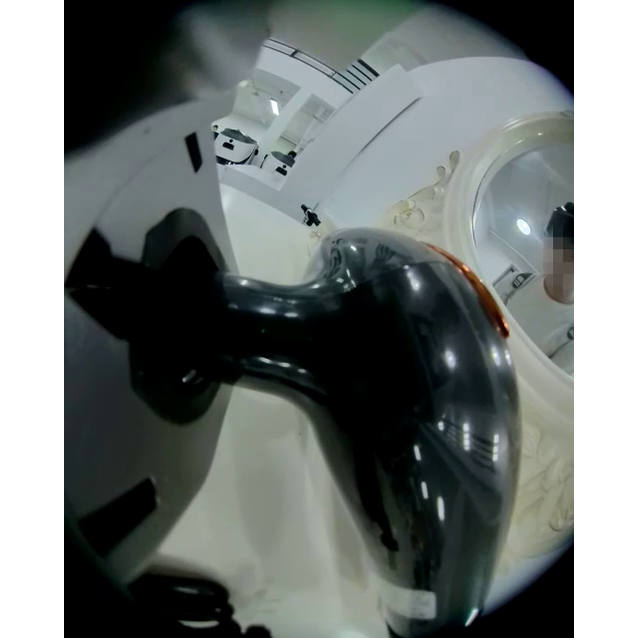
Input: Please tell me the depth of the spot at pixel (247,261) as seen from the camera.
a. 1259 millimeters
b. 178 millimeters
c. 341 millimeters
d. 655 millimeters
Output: b.
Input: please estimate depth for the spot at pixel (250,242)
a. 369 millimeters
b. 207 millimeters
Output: b.
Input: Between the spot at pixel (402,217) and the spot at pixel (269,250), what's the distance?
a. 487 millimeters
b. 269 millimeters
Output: b.
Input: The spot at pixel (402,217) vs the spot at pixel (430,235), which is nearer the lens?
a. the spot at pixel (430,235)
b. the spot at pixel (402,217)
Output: a.
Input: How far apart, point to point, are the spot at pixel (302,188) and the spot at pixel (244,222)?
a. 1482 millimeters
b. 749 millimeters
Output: b.
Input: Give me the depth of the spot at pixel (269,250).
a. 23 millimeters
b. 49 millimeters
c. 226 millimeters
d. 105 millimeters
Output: c.
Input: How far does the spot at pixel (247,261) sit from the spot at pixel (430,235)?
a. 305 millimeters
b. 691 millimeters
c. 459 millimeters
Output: a.
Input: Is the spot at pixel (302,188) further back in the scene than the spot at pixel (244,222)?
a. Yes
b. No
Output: a.
